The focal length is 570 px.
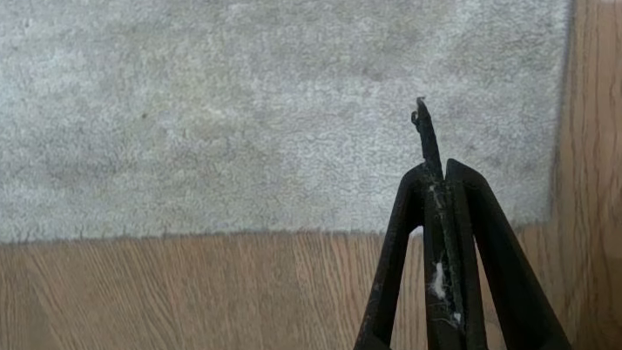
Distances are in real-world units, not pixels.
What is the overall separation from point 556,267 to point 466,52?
219 millimetres

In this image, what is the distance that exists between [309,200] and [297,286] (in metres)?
0.10

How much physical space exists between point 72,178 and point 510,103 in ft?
1.22

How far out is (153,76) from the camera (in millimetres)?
470

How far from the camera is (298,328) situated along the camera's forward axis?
55.1 centimetres

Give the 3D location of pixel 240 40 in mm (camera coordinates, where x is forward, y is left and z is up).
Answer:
(448, 51, 102)

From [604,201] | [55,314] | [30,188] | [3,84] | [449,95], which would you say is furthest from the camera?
[55,314]

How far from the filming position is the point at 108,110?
487 mm

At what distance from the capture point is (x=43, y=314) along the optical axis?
596 mm

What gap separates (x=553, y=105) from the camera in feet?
1.40

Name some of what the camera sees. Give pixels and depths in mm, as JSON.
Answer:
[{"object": "floor", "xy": [96, 339], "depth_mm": 595}]

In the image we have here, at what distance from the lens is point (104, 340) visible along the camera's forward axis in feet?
1.95

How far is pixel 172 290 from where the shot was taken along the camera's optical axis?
55.4 centimetres

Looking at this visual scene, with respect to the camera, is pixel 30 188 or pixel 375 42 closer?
pixel 375 42

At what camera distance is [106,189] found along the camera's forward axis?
1.692 ft

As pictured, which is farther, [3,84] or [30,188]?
[30,188]

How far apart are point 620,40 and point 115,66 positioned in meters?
0.39

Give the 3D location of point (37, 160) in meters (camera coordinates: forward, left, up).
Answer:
(0.518, 0.228, 0.011)
